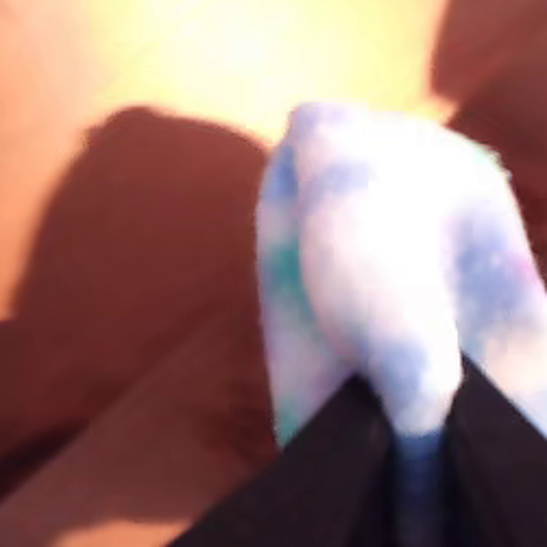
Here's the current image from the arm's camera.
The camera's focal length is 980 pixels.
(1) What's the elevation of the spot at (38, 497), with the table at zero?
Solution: ~0 mm.
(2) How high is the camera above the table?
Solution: ~178 mm.
